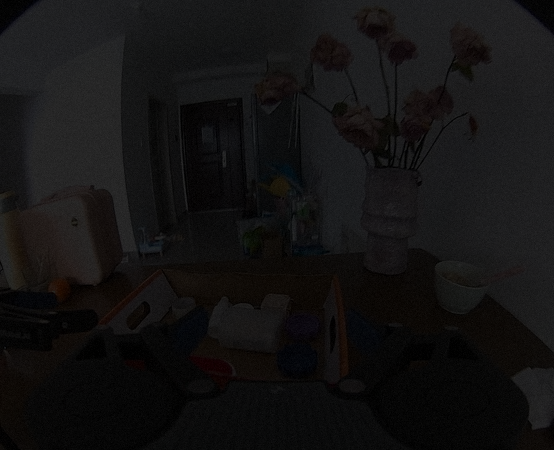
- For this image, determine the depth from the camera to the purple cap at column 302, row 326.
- 14.6 in
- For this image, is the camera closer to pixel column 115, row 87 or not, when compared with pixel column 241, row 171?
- yes
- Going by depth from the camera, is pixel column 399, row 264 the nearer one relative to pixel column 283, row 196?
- yes
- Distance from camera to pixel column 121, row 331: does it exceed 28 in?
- no
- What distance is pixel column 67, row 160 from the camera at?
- 84.5 in
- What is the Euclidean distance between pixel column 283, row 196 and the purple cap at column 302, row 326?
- 89.5 in
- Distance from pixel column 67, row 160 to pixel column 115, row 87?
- 40.5 in
